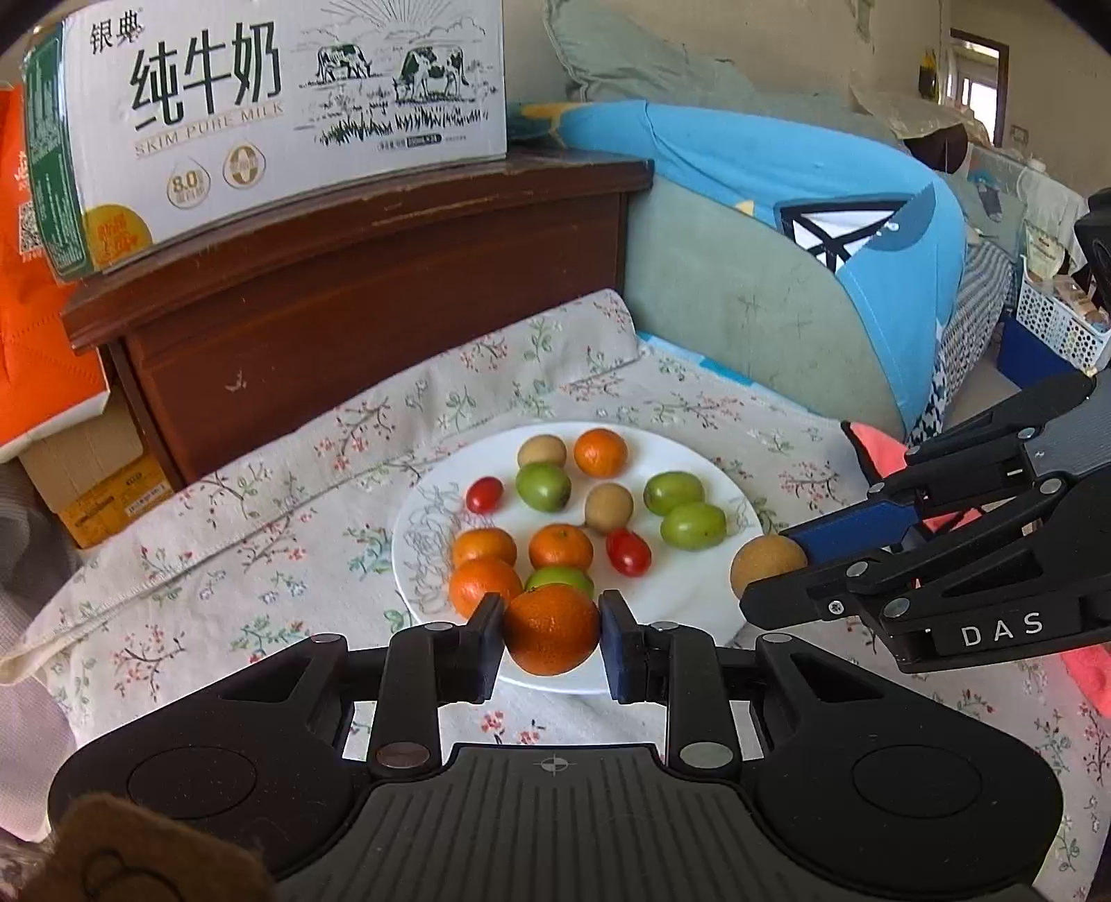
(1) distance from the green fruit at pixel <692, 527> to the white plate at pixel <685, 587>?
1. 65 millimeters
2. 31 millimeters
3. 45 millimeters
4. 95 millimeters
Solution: 2. 31 millimeters
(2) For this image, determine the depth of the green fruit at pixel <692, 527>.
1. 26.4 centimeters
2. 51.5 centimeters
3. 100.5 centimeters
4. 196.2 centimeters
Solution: 1. 26.4 centimeters
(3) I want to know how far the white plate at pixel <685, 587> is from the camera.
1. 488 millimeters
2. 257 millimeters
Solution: 2. 257 millimeters
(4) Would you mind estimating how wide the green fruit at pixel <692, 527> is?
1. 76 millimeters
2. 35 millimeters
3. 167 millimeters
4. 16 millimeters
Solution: 2. 35 millimeters
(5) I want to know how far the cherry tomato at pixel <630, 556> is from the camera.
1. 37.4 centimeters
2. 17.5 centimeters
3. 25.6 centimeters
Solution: 3. 25.6 centimeters
